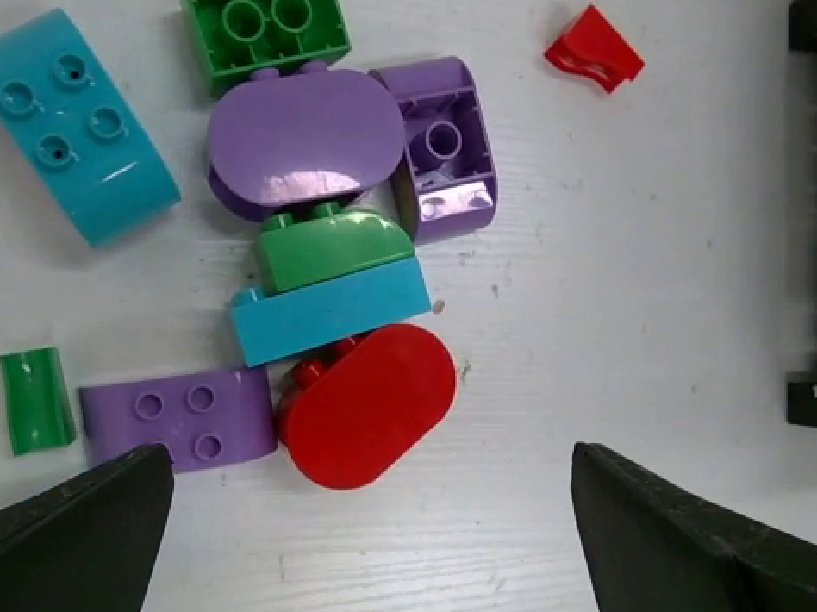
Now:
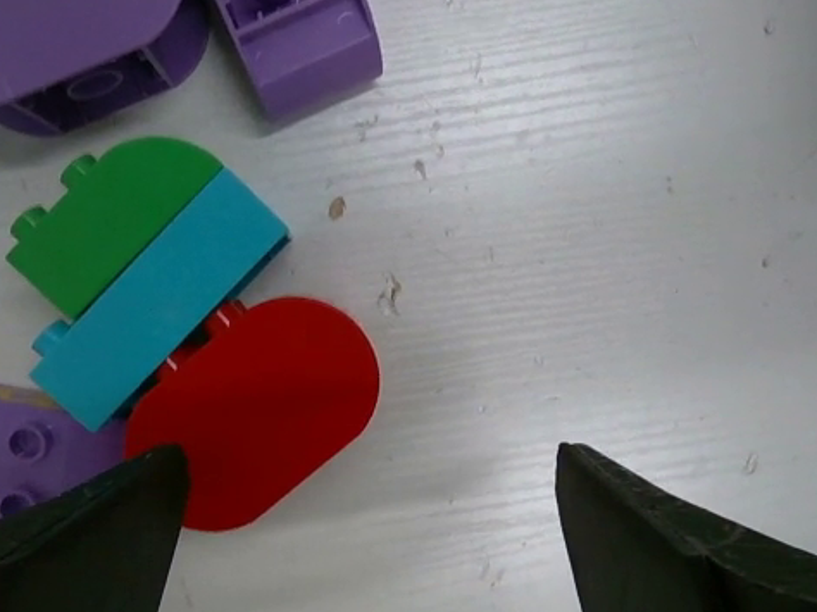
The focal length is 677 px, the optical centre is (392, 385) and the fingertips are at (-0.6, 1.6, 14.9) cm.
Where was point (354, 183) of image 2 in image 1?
[452, 292]
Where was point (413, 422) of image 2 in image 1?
[464, 461]
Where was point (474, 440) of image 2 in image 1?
[501, 480]
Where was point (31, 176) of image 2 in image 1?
[238, 246]
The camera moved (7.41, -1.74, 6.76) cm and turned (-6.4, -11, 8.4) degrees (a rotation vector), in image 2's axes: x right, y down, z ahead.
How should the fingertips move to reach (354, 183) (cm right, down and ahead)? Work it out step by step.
Match in image 1: (452, 292)
Lens distortion: small
With the camera's turn undone = (452, 292) rotated by (6.4, 11, -8.4) degrees = (568, 191)
Disparity in x = 568 - 354 = 214 px
Pixels from centre = 568 - 392 = 176 px
Depth = (focal length * move right - pixels from centre * move ahead) / disparity = (677 * 7.41 - 176 * 6.76) / 214 = (5016.57 - 1189.76) / 214 = 3826.81 / 214 = 17.9 cm
Right of the camera = (x - centre x) * depth / focal length = (354 - 392) * 17.9 / 677 = -1.0 cm
Down from the camera = (y - centre y) * depth / focal length = (183 - 385) * 17.9 / 677 = -5.3 cm
From the fingertips = (right, down, depth) - fingertips = (-1.0, -5.3, 17.9) - (-0.6, 1.6, 14.9) = (-0.4, -6.9, 3.0) cm
Between the fingers? no
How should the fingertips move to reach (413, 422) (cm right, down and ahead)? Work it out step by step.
Match in image 1: (464, 461)
Lens distortion: small
With the camera's turn undone = (464, 461) rotated by (6.4, 11, -8.4) degrees = (604, 365)
Disparity in x = 604 - 413 = 191 px
Pixels from centre = 604 - 392 = 212 px
Depth = (focal length * move right - pixels from centre * move ahead) / disparity = (677 * 7.41 - 212 * 6.76) / 191 = (5016.57 - 1433.12) / 191 = 3583.45 / 191 = 18.8 cm
Right of the camera = (x - centre x) * depth / focal length = (413 - 392) * 18.8 / 677 = 0.6 cm
Down from the camera = (y - centre y) * depth / focal length = (422 - 385) * 18.8 / 677 = 1.0 cm
From the fingertips = (right, down, depth) - fingertips = (0.6, 1.0, 18.8) - (-0.6, 1.6, 14.9) = (1.2, -0.6, 3.9) cm
Between the fingers? no
